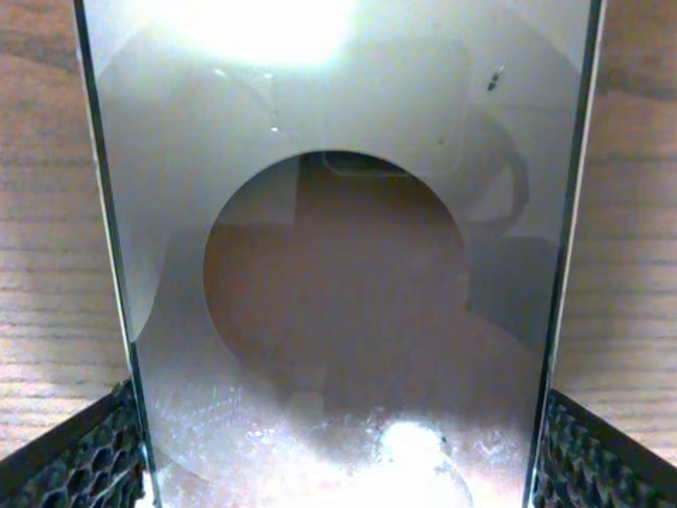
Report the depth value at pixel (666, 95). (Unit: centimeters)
7.4 centimeters from the camera.

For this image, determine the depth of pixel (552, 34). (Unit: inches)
The camera is 2.7 inches from pixel (552, 34).

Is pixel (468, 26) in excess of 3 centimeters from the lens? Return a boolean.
true

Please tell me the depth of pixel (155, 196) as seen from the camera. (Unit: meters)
0.079 meters from the camera.

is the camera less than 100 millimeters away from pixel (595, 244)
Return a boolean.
true

